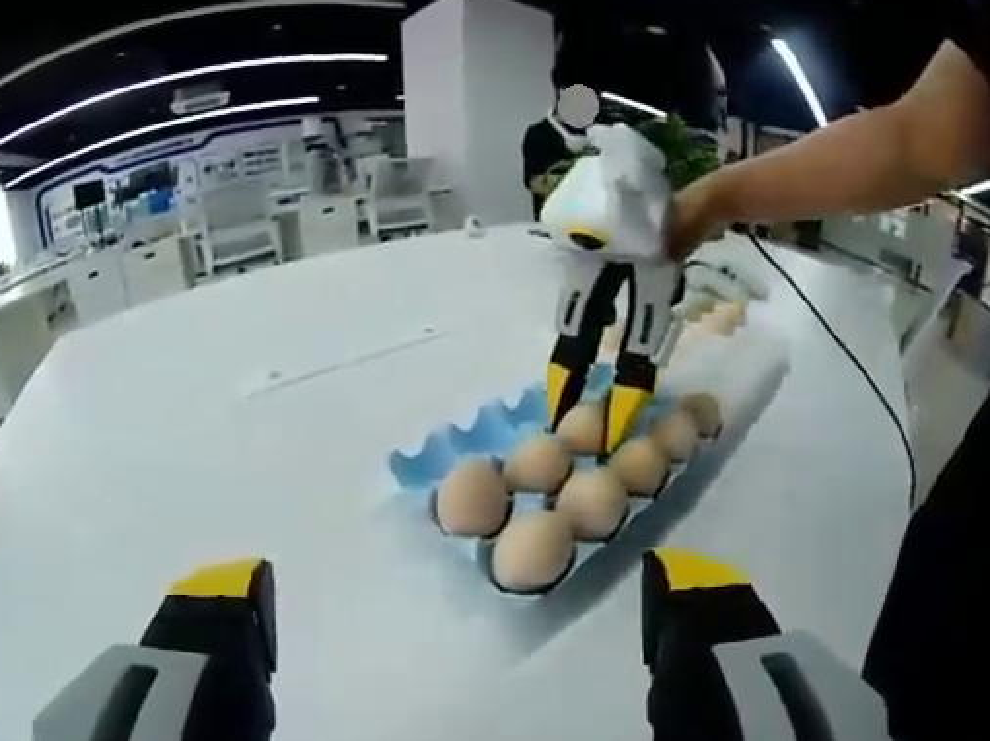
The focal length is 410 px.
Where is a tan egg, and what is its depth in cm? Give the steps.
Location: (539, 467)
Edge pixels: (516, 489), (562, 444)
Size in pixels = √((562 - 516)² + (489 - 444)²) = 64 px
Actual size ≈ 4.1 cm
Distance = focal length × actual size / size in pixels = 410 × 4.1 / 64 = 26.3 cm
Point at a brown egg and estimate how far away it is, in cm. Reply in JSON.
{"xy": [590, 502], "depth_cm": 21.0}
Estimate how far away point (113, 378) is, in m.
0.456
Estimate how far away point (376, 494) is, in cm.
29.0
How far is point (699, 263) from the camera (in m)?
0.697
